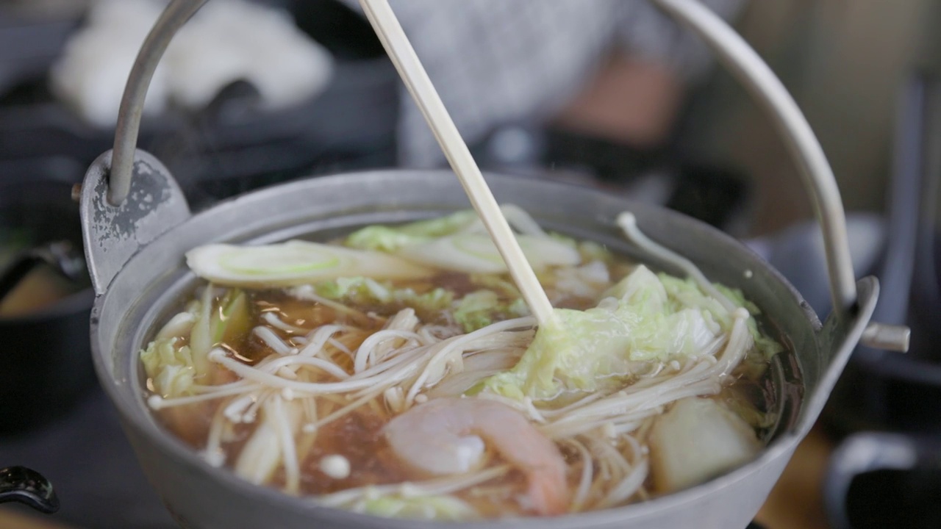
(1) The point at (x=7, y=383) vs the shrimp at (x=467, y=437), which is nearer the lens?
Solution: The shrimp at (x=467, y=437)
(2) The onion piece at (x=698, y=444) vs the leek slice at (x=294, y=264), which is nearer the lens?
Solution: The onion piece
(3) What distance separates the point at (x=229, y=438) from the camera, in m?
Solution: Roughly 0.31 m
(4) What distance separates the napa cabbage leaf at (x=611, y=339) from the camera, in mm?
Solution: Roughly 336 mm
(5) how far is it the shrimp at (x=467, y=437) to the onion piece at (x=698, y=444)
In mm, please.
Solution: Roughly 60 mm
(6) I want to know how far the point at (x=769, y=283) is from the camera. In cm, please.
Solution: Roughly 35 cm
